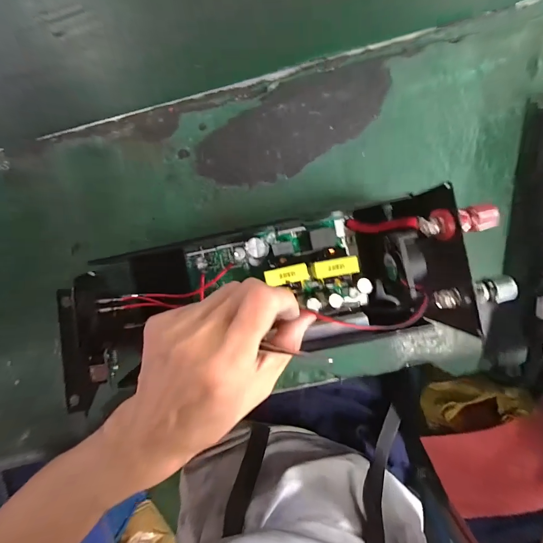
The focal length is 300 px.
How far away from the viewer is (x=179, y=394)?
0.519 ft

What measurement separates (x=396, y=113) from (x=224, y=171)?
0.157 metres

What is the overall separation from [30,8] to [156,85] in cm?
35.7

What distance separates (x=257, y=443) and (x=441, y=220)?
355 millimetres

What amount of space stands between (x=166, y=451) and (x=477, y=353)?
26.7cm

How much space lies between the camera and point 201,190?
0.271 m

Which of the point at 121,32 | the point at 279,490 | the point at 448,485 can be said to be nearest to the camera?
the point at 279,490

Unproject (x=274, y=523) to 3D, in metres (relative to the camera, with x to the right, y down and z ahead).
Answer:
(0.003, 0.272, 0.319)

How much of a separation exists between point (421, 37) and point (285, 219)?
191mm

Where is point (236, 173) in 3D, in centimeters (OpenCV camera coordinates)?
(-3.1, -8.9, 26.7)

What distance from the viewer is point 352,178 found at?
0.265m

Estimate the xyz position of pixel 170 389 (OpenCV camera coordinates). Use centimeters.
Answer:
(-5.5, 6.4, 16.1)

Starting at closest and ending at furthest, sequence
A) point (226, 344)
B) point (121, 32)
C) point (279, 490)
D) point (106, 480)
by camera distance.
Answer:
point (226, 344) < point (106, 480) < point (279, 490) < point (121, 32)

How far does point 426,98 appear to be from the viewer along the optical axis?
0.251 metres

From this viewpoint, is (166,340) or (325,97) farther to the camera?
(325,97)

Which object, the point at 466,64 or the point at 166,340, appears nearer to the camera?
the point at 166,340

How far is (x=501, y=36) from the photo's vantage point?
0.248 meters

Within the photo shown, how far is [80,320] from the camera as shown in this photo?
204mm

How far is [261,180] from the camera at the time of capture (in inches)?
10.58

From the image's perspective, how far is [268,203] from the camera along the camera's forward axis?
27.1 cm

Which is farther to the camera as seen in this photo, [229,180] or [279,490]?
[279,490]

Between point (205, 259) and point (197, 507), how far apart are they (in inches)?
12.67

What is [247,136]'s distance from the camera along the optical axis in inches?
10.24
